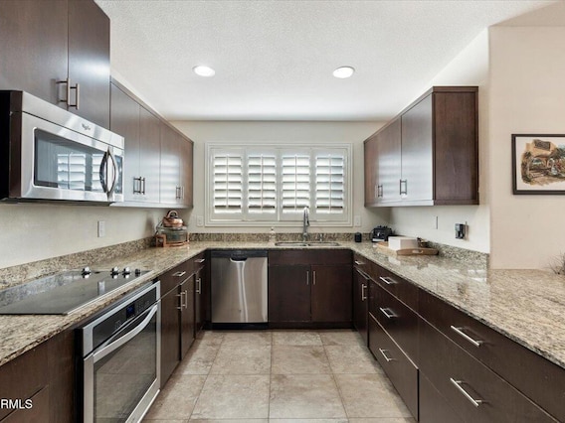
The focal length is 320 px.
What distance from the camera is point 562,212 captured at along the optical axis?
6.71 feet

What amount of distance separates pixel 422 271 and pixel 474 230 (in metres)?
0.54

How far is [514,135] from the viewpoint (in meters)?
2.05

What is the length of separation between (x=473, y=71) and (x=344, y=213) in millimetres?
2125

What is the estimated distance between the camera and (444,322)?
1470 mm

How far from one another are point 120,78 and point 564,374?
3295 millimetres

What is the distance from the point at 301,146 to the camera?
13.2ft

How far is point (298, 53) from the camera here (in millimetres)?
2320

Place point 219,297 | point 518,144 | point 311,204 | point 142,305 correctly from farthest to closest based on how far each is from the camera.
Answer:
point 311,204 → point 219,297 → point 518,144 → point 142,305

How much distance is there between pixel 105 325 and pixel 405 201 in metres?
2.33

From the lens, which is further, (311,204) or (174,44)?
(311,204)

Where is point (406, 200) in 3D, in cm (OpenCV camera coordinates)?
(105, -10, 268)

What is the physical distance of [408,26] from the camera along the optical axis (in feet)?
6.59

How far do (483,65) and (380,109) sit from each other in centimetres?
154

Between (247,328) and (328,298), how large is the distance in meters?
0.93

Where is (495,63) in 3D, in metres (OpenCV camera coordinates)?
(1.39, -0.97, 2.07)

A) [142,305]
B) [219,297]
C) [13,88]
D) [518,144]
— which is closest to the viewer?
[13,88]

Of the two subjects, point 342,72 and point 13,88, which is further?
point 342,72

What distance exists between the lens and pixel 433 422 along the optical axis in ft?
5.22

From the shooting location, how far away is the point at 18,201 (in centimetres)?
123

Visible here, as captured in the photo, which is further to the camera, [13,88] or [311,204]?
[311,204]

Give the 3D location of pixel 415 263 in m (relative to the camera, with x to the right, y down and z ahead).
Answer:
(0.98, 0.38, 2.33)

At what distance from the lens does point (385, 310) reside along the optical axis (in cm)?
232
